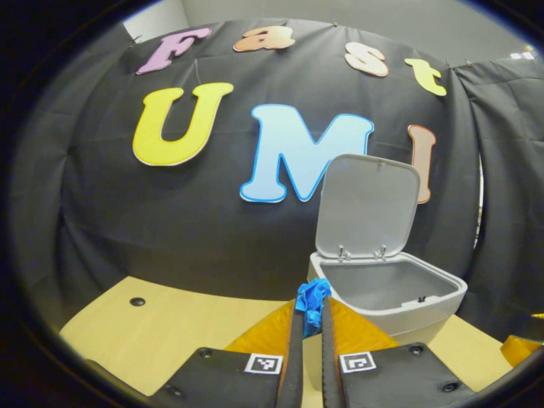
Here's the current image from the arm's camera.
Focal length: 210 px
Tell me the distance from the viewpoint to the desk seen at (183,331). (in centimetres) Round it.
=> Approx. 39 centimetres.
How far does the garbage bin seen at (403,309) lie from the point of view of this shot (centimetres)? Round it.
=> Approx. 14 centimetres.
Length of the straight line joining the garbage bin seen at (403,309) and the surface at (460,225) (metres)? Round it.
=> Approx. 0.84 metres.
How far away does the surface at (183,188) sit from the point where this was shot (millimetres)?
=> Approx. 568 millimetres.
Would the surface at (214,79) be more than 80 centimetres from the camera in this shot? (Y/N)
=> N.
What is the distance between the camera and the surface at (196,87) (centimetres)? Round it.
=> Approx. 53 centimetres.
